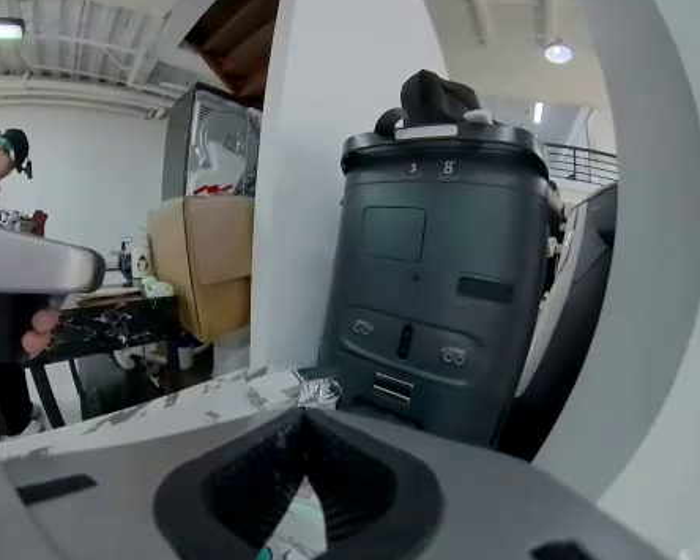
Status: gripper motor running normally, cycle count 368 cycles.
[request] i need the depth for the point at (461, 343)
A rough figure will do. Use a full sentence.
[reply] The camera sees the point at (461, 343) at a depth of 49 cm.
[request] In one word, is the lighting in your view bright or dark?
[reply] Bright
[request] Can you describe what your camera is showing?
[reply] It shows a bright indoor workspace with a large dark machine standing by a white pillar, and a box, a table and part of a person off to the left.
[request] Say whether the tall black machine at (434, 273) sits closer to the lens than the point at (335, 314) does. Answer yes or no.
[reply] Yes.
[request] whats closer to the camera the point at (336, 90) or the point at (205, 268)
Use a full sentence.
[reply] Checking the point at (336, 90) against the point at (205, 268), the one with less depth is the point at (205, 268).
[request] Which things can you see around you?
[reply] I can see a tall dark machine, a cardboard box, a black marbled table, a white pillar and part of a person.
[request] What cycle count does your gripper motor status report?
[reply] 368 cycles
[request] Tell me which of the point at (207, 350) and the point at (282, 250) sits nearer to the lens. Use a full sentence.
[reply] Out of the point at (207, 350) and the point at (282, 250), closest to the camera is the point at (282, 250).
